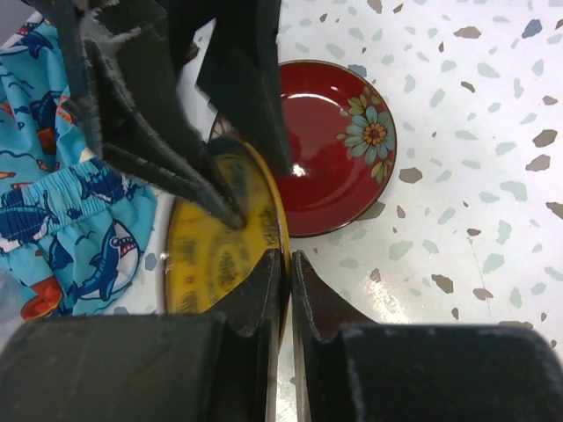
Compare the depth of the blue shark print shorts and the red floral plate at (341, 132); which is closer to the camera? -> the blue shark print shorts
